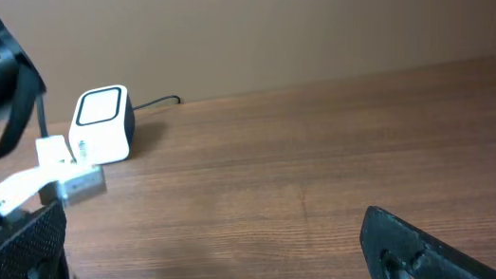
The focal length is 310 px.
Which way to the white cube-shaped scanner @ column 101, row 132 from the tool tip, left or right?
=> Should be left.
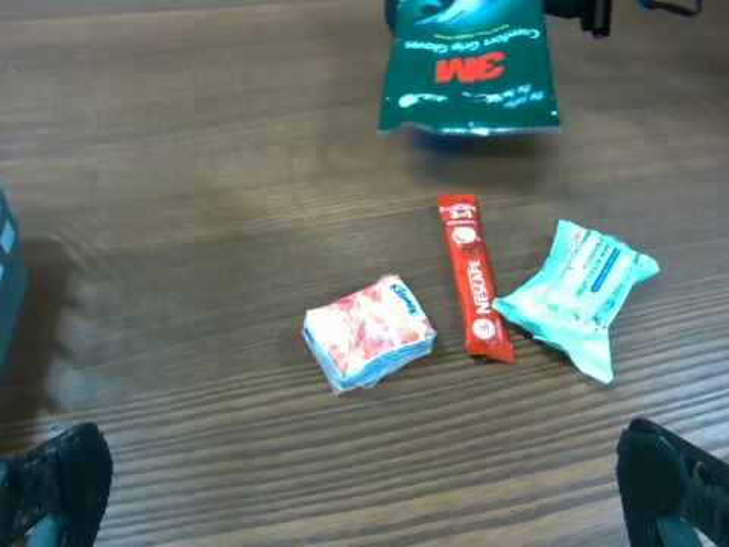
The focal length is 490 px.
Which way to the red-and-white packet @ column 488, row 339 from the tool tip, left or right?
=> Should be right.
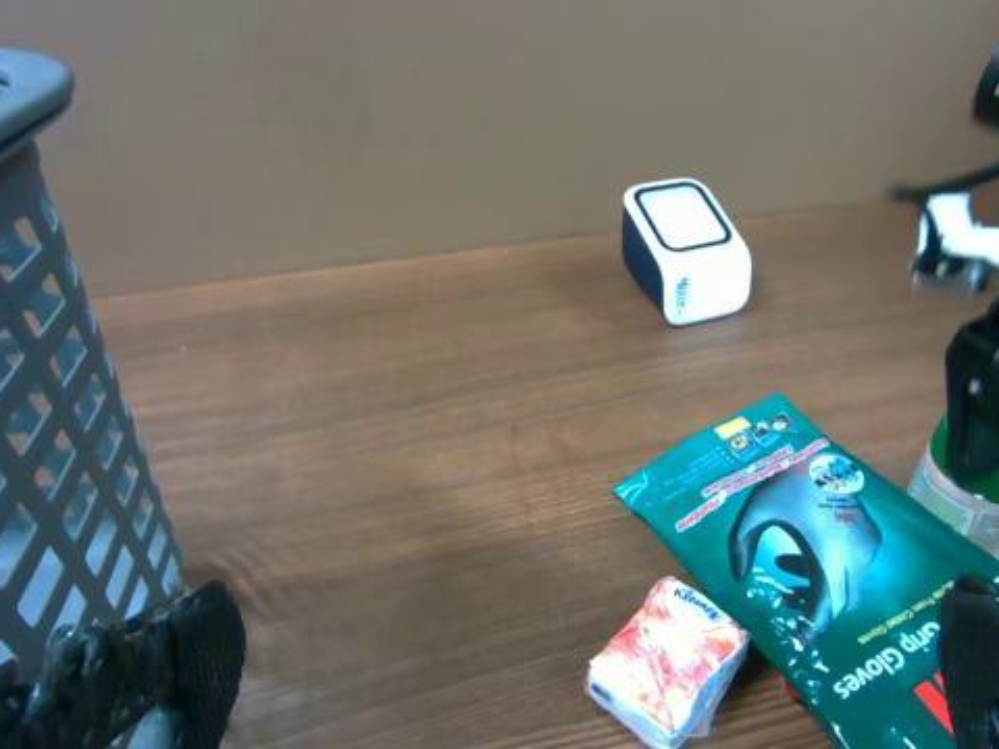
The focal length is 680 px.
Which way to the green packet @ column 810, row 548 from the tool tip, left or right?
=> Should be right.
